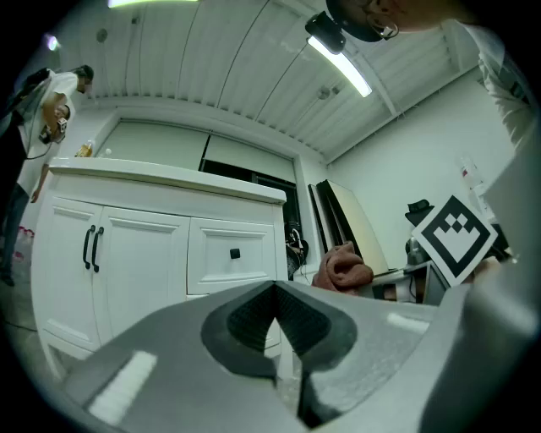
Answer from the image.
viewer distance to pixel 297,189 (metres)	2.4
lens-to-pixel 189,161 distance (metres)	1.6
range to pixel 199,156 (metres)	1.7
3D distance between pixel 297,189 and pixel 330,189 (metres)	0.7
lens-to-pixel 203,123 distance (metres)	1.7
